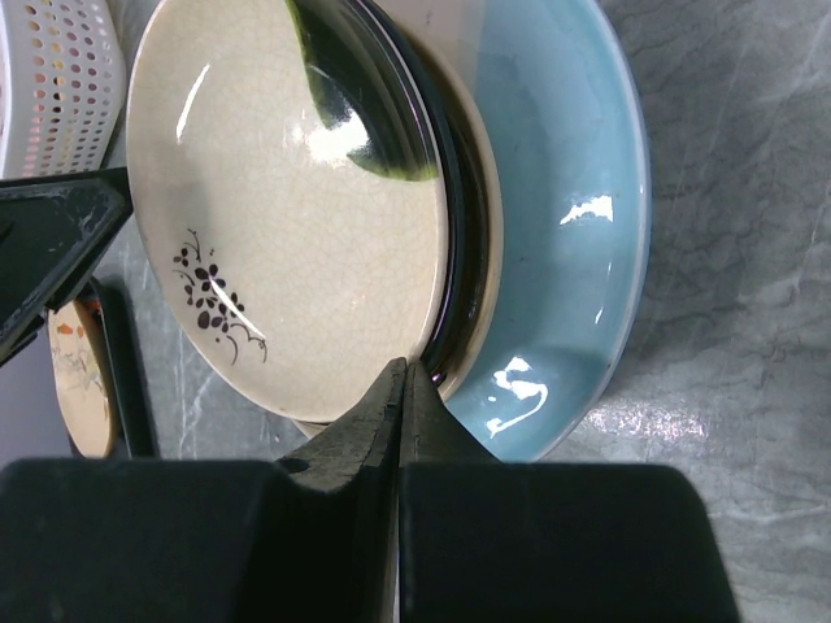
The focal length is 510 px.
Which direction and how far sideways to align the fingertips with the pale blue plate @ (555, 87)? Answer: Right: 4.1 centimetres
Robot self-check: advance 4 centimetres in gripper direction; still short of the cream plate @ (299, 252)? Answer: Yes
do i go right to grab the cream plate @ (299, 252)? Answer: No
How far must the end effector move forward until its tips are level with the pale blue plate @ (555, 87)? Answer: 5.5 centimetres
